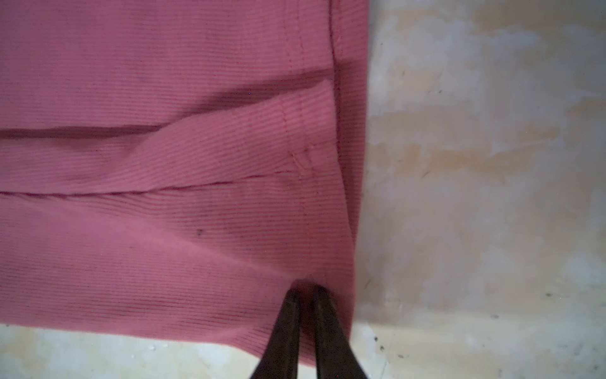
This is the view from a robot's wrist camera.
Where does the cloth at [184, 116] sit laterally compared with the fingertips? Measure in inches.

2.1 left

Measured only along the gripper's pointing direction, how far away from the fingertips is the cloth? Measure in inches. Just the number.

1.3

Based on the hand-eye camera, up or down to aim at the cloth?

up

